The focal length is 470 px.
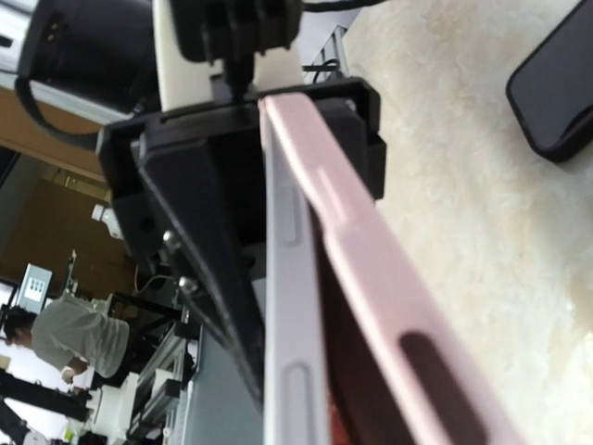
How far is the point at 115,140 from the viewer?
0.153 meters

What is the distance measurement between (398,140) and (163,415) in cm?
65.6

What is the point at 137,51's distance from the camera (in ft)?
0.642

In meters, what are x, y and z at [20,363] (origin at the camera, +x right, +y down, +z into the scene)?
(-1.839, 0.957, 2.873)

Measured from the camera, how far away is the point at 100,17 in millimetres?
186

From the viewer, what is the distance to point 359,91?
6.50 inches

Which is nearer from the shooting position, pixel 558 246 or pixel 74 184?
pixel 558 246

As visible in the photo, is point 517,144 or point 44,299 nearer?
point 517,144

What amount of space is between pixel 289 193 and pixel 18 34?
30.2 centimetres

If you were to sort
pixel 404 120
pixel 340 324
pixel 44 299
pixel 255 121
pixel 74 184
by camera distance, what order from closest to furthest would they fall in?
pixel 340 324, pixel 255 121, pixel 404 120, pixel 44 299, pixel 74 184

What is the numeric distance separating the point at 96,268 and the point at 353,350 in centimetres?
567.8

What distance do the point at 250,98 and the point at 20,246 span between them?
5.788 meters

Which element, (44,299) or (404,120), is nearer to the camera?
(404,120)

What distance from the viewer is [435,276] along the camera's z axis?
29.4 cm

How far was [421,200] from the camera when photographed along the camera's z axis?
33.5 cm

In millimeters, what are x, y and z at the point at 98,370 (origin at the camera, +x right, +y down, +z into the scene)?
(-1114, 850, 2545)

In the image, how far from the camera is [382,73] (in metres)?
0.465

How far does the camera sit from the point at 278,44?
125 millimetres

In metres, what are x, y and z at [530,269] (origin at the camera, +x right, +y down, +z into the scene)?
(0.122, 0.024, 0.227)

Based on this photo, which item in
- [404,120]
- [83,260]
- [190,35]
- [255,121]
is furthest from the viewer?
[83,260]

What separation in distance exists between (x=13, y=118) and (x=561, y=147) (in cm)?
169.6

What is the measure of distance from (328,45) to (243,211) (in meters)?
0.561

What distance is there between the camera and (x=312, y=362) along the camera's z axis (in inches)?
2.72
